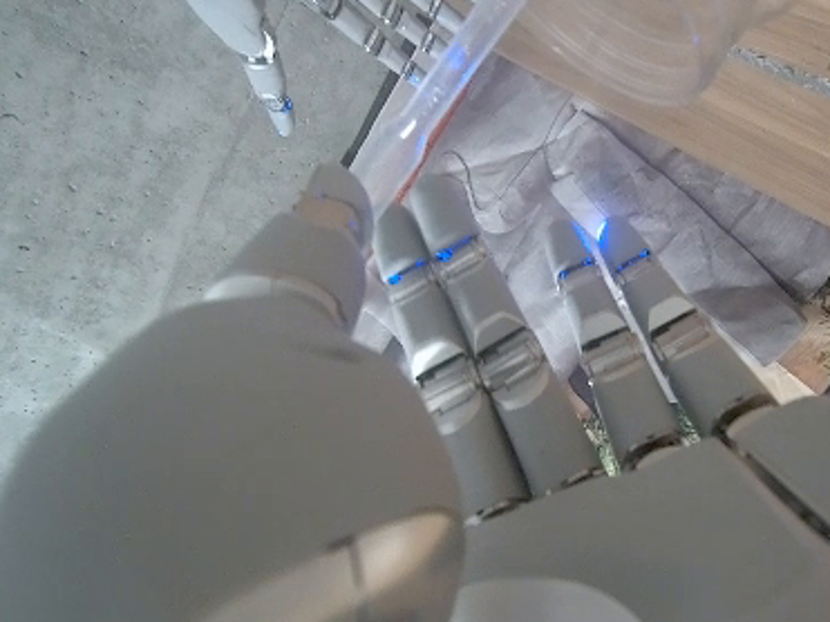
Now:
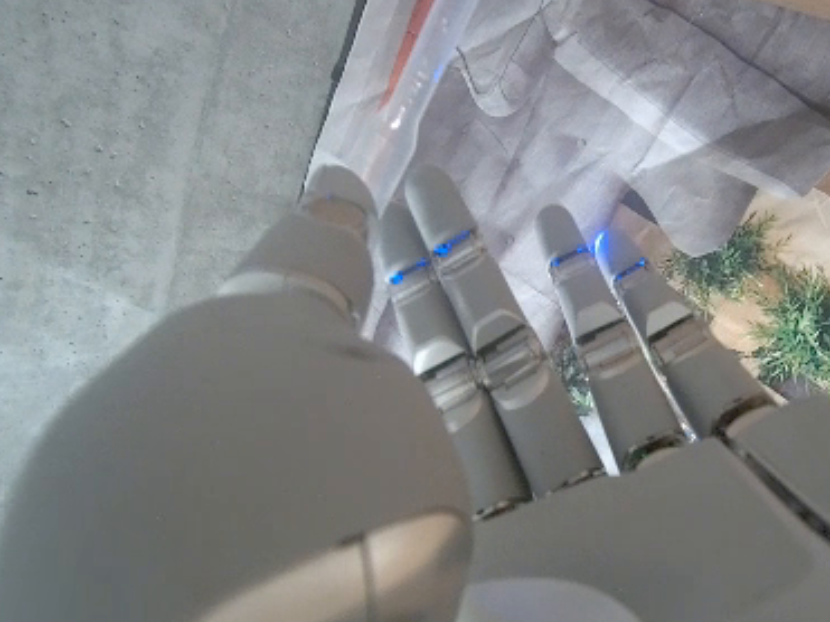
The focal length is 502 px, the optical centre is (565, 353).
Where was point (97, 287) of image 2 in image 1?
[71, 338]
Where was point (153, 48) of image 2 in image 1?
[171, 127]
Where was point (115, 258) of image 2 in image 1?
[95, 312]
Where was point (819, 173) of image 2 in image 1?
[781, 348]
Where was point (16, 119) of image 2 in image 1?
[23, 181]
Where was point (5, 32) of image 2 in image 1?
[30, 105]
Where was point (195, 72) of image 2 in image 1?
[209, 150]
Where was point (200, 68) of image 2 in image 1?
[214, 146]
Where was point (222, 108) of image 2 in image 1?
[229, 183]
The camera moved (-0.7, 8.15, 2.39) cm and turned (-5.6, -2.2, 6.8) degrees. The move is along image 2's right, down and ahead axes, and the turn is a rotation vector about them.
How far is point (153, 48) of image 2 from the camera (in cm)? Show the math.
In image 1: (171, 127)
Lens distortion: small, but non-square pixels can throw off triangulation
Depth ≈ 66.9 cm
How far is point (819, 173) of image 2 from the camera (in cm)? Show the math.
In image 1: (781, 348)
Lens distortion: small, but non-square pixels can throw off triangulation
Depth ≈ 51.2 cm
